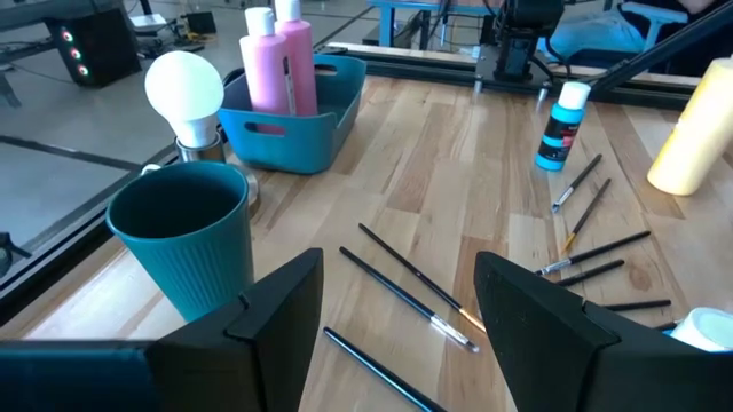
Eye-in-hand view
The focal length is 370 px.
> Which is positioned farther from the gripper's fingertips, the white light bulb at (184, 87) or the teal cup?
The white light bulb.
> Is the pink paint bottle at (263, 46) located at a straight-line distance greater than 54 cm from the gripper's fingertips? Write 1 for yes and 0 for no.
0
